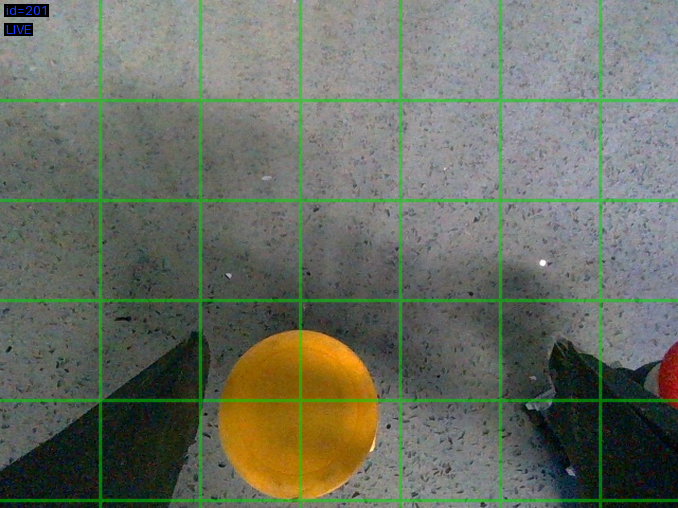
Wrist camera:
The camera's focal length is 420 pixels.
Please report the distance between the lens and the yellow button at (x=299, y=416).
around 0.093 metres

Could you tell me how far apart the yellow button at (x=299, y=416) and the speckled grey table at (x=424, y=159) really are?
around 0.168 metres

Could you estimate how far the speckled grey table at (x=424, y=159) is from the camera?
around 0.225 metres

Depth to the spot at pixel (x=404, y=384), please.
around 0.173 metres

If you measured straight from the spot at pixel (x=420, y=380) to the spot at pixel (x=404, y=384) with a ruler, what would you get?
around 0.007 metres

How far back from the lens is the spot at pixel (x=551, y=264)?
around 0.198 metres

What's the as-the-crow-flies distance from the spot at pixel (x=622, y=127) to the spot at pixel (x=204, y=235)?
around 0.237 metres

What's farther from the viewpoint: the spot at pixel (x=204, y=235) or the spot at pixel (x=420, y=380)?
the spot at pixel (x=204, y=235)

